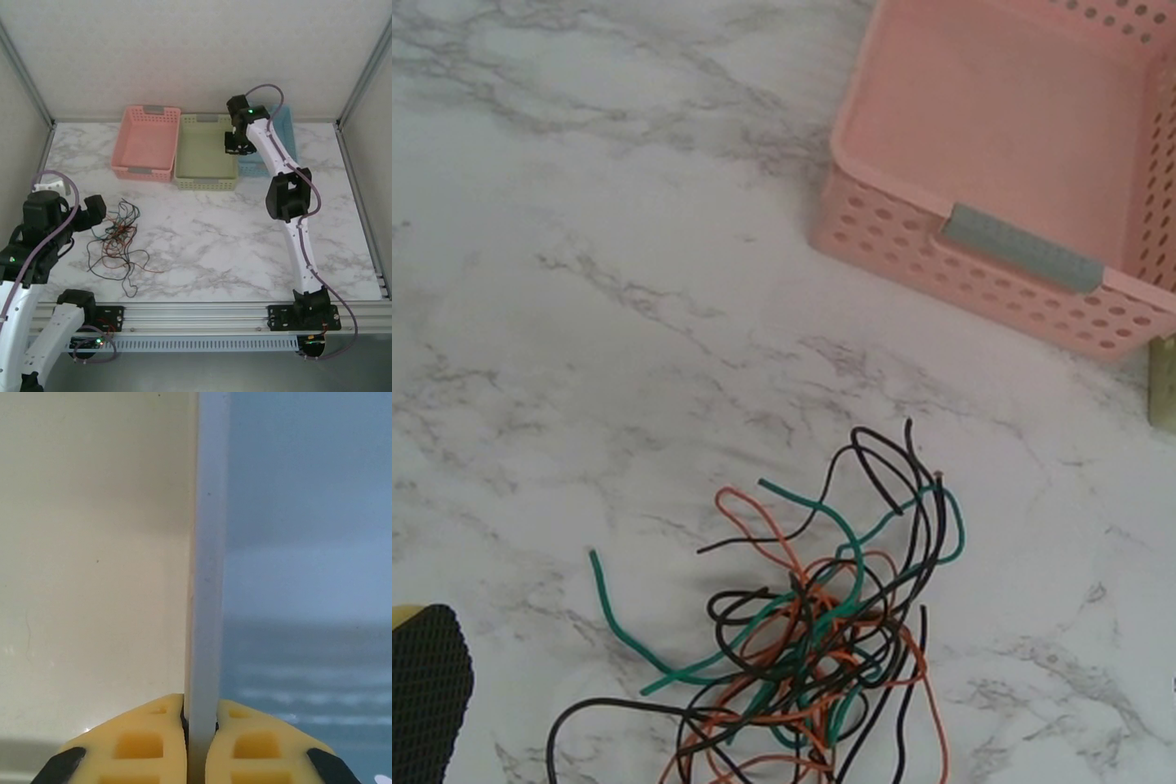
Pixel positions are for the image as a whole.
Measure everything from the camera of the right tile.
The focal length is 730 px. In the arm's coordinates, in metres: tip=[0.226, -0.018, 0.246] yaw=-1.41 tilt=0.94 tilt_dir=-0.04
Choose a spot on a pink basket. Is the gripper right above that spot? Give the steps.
Pink basket: pixel (1027, 249)
Where the gripper would land: (678, 708)
Error right in the picture ~ 0.138 m
Error up in the picture ~ 0.201 m
Picture right, in the arm's axes = (cos(yaw), sin(yaw)) = (cos(-1.41), sin(-1.41)) = (0.160, -0.987)
Picture up, in the arm's axes = (-sin(yaw), cos(yaw)) = (0.987, 0.160)
Move = error right * picture right + error up * picture up = 0.138 * (0.160, -0.987) + 0.201 * (0.987, 0.160) = (0.220, -0.104) m
New position = tip + move = (0.226, -0.018) + (0.220, -0.104) = (0.446, -0.122) m
Distance to move = sqrt(0.220**2 + (-0.104)**2) = 0.243 m
Lined up (within 0.02 m)? 0.243 >= 0.02, so no
